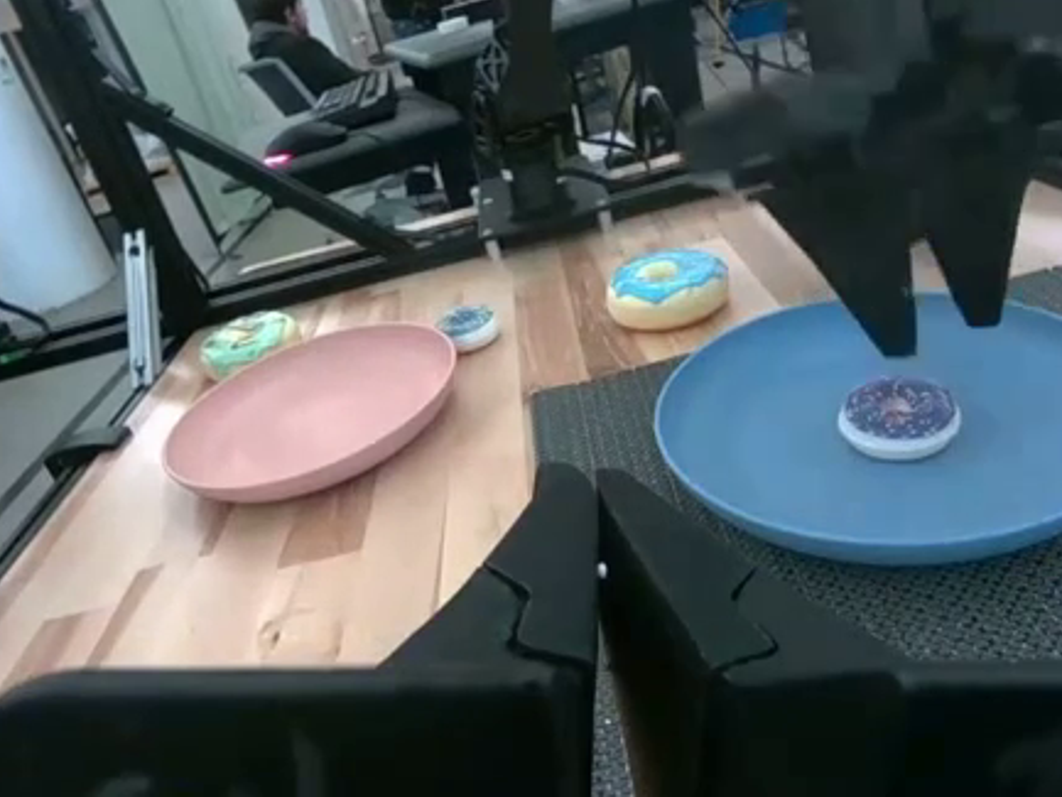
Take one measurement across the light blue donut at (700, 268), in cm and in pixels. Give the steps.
Real size ≈ 7.2 cm
Edges: (616, 293), (714, 255)
Size in the image = √((714 - 616)² + (293 - 255)²) = 105 px
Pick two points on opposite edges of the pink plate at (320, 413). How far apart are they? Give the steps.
Real size ≈ 18.5 cm
Edges: (167, 472), (455, 361)
Size in the image = √((455 - 167)² + (472 - 361)²) = 309 px
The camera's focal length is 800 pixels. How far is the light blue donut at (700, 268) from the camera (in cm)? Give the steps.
Distance = focal length · real size / size in the image = 800 · 7.2 / 105 = 54.9 cm
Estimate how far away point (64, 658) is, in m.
0.378
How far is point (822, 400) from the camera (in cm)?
39.1
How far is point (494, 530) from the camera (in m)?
0.383
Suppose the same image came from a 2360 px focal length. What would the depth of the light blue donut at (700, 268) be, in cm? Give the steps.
Distance = focal length · real size / size in the image = 2360 · 7.2 / 105 = 161.8 cm
